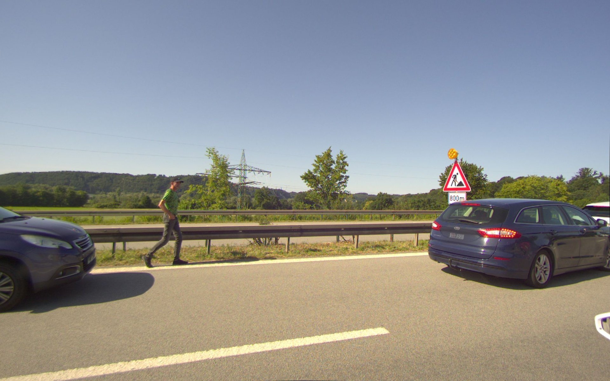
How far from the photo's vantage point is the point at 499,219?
17.3ft

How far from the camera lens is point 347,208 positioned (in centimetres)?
2297

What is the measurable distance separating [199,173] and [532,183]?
41.3m

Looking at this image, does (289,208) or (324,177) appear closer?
(289,208)

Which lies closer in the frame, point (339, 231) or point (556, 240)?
point (556, 240)

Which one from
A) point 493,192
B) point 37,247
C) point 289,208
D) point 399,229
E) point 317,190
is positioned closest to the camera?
point 37,247

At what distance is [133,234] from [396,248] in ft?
21.2

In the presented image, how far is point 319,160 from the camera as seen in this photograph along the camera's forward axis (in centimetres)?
2966

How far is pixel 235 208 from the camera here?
66.8 feet

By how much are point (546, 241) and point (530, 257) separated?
0.58 meters

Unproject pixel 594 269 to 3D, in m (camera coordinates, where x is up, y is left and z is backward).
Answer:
(-1.53, -5.94, -6.48)

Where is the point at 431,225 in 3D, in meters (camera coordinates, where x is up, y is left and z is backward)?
(-0.62, -2.48, -6.22)

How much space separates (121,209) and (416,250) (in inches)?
668

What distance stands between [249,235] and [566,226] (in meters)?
6.39

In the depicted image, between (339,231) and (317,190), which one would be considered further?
(317,190)

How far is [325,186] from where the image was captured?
28.9m

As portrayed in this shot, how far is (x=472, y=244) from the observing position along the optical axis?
534 centimetres

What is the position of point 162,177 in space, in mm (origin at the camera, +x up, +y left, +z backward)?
(294, 2920, -6306)

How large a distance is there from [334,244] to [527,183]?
43221 millimetres

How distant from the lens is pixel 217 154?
25.2 metres

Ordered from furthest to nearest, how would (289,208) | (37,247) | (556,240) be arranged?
(289,208)
(556,240)
(37,247)

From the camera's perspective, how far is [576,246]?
602 cm

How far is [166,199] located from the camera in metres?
6.26
